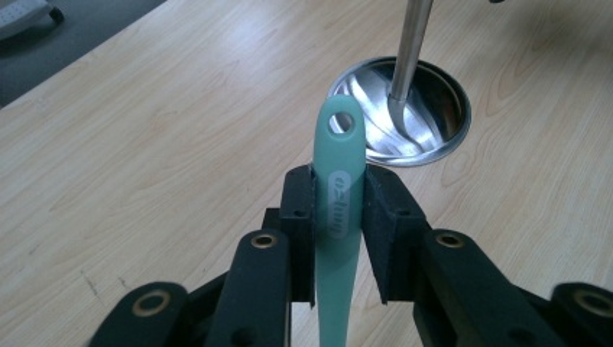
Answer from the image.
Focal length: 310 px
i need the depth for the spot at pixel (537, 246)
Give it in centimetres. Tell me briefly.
25.0 centimeters, roughly.
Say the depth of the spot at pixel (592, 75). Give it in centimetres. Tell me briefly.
Approximately 32.6 centimeters.
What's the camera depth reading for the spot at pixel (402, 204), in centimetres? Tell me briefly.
Roughly 8.2 centimeters from the viewpoint.
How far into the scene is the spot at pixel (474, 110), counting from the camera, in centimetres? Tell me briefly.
Close to 31.9 centimeters.
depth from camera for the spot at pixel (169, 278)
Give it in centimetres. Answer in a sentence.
It's about 26.4 centimeters away.
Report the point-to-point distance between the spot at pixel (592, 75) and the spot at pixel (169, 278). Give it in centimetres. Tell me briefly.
approx 46.0 centimeters
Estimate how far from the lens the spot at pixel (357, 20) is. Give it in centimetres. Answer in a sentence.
The camera is 40.2 centimeters from the spot at pixel (357, 20).
